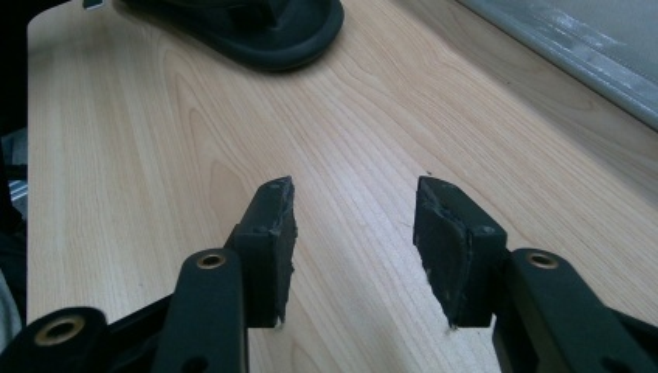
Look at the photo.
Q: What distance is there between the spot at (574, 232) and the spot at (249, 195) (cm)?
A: Just about 17.8 centimeters.
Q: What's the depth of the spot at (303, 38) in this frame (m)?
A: 0.256 meters, roughly.
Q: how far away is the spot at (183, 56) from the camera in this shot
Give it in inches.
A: Maybe 11.5 inches.
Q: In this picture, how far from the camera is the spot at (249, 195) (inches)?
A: The camera is 8.2 inches from the spot at (249, 195).
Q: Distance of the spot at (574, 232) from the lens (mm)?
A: It's roughly 169 millimeters from the lens.
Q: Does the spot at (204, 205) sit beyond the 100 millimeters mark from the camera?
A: Yep.
